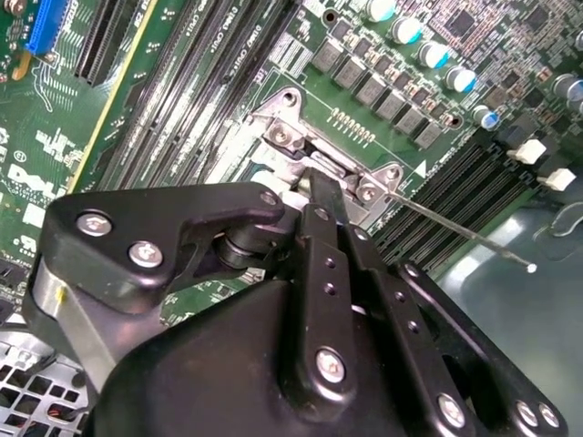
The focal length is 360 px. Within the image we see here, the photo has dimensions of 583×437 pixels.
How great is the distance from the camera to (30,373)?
0.243 m

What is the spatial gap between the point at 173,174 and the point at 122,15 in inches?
2.46

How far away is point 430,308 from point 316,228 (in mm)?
43

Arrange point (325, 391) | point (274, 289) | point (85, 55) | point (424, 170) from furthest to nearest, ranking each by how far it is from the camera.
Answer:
point (424, 170) → point (85, 55) → point (274, 289) → point (325, 391)

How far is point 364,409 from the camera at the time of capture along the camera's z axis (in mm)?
68

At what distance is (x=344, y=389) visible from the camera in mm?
62

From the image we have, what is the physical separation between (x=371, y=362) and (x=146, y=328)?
4.9cm

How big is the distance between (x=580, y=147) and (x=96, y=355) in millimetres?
194

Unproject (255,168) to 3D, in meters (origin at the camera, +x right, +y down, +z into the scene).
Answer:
(-0.015, -0.020, 0.156)

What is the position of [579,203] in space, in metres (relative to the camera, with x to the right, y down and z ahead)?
(0.121, -0.005, 0.149)

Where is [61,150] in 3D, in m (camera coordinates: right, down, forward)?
(-0.100, -0.028, 0.156)

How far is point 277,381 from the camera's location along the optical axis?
66 millimetres

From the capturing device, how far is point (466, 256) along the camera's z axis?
185mm

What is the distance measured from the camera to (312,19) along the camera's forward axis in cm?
13.0

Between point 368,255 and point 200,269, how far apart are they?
2.13 inches

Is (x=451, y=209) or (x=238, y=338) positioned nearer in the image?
(x=238, y=338)

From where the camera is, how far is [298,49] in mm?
135

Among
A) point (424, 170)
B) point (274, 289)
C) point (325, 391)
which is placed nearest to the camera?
point (325, 391)

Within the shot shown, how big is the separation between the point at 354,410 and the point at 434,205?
123 mm

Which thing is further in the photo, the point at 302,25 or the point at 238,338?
the point at 302,25

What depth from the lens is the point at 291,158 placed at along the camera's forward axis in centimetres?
15.2

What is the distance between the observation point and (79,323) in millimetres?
69

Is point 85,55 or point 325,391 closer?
point 325,391
